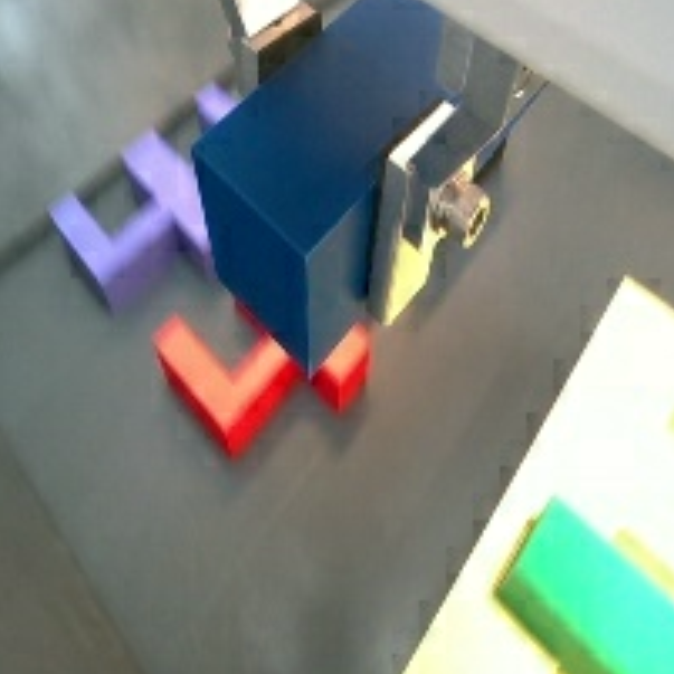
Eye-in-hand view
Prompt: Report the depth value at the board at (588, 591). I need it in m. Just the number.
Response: 0.218

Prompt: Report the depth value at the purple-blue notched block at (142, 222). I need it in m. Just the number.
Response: 0.368

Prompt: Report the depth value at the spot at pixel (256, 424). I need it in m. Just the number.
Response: 0.329

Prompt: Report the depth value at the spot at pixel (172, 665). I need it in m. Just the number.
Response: 0.271

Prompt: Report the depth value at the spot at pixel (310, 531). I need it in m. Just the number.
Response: 0.306

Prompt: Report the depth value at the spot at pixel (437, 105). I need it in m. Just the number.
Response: 0.128

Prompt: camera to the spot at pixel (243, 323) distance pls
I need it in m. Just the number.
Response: 0.369

